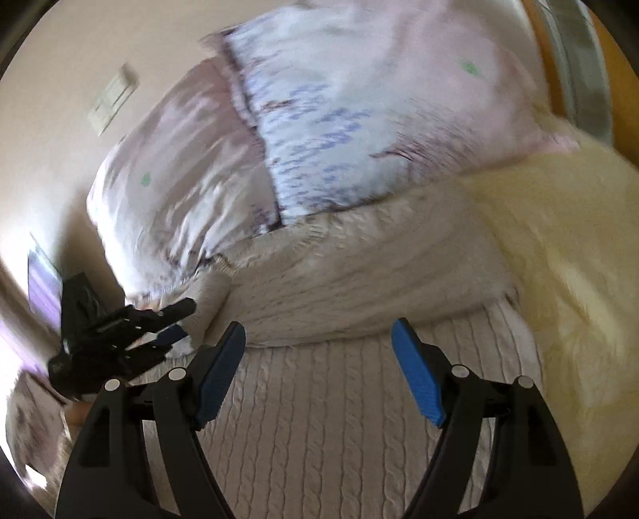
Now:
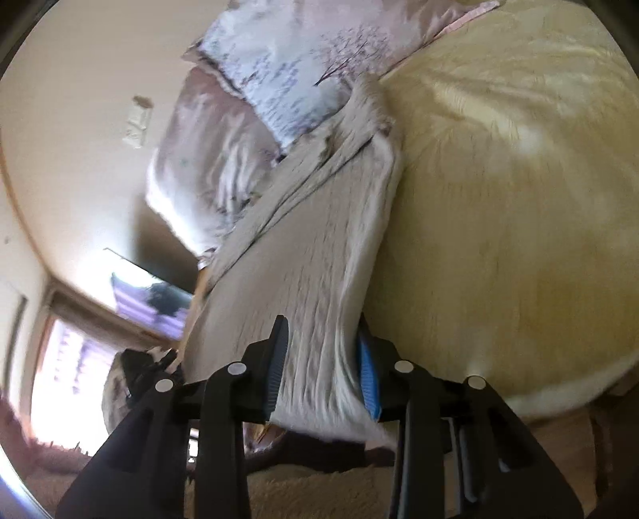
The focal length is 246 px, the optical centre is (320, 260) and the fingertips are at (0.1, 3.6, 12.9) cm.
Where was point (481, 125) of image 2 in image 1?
[604, 339]
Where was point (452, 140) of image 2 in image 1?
[582, 349]
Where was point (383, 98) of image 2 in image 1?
[495, 240]
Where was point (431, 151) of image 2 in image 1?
[563, 357]
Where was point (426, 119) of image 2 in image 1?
[550, 298]
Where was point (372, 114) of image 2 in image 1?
[495, 269]
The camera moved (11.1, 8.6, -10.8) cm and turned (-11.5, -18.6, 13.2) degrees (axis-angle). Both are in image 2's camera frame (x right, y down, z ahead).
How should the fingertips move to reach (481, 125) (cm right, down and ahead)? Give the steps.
Same point in image 1: (604, 339)
Lens distortion: too large to triangulate
Depth ≈ 11.5 cm
Right of the camera ≈ 10.3 cm
Down from the camera ≈ -8.7 cm
From the fingertips = (right, down, depth) − fingertips = (10.3, -8.7, 11.5) − (0.1, 3.6, 12.9) = (10.2, -12.3, -1.4) cm
Between the fingers? no
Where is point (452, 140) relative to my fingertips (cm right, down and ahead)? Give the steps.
Same point in image 1: (582, 349)
Lens distortion: too large to triangulate
Depth ≈ 13.4 cm
Right of the camera ≈ 8.9 cm
Down from the camera ≈ -8.1 cm
From the fingertips = (right, down, depth) − fingertips = (8.9, -8.1, 13.4) − (0.1, 3.6, 12.9) = (8.8, -11.7, 0.5) cm
Between the fingers? no
